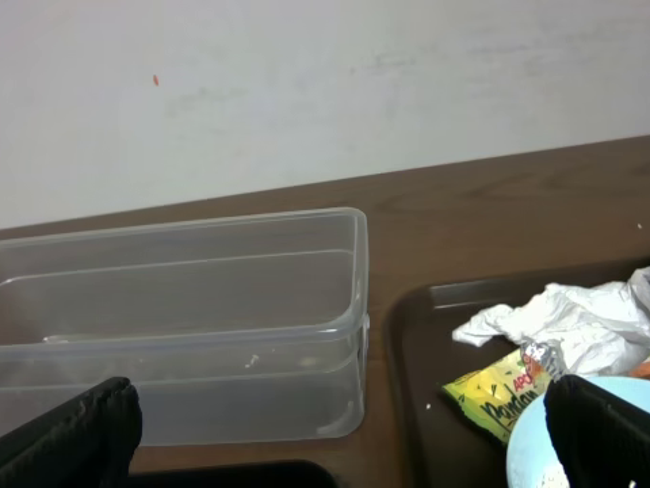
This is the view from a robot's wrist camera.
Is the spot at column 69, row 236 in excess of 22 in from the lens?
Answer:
no
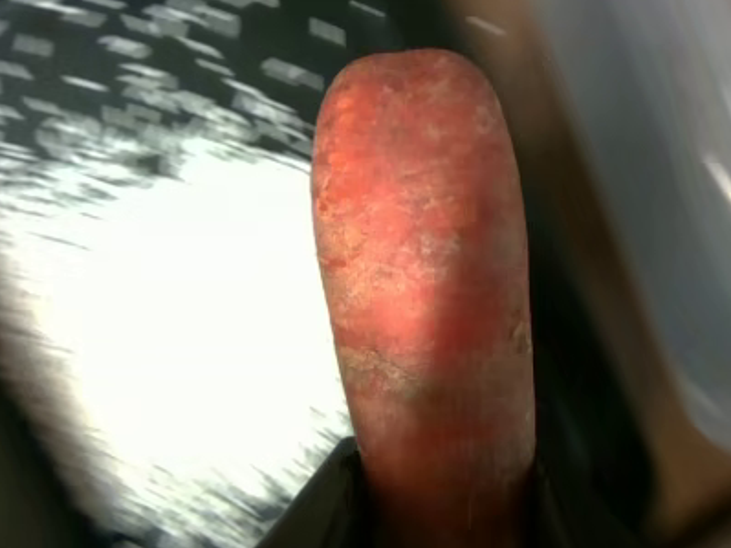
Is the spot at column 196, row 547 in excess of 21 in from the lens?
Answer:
no
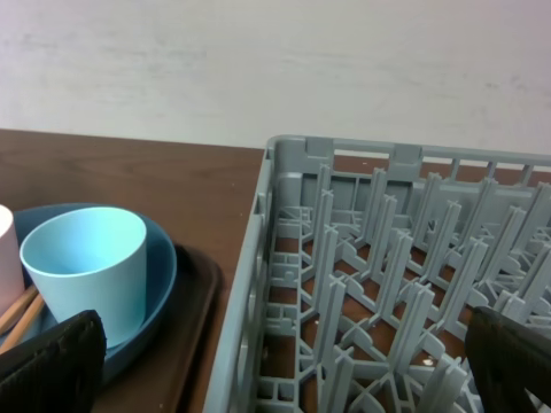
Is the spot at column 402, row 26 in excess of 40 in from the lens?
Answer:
no
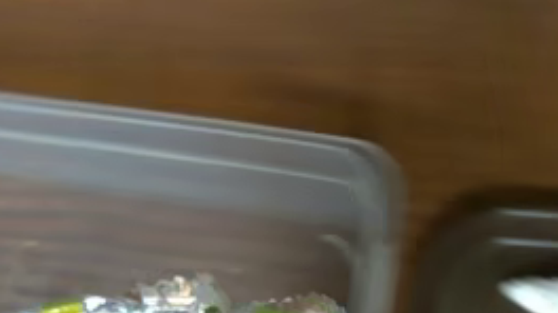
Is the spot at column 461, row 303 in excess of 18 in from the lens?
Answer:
no
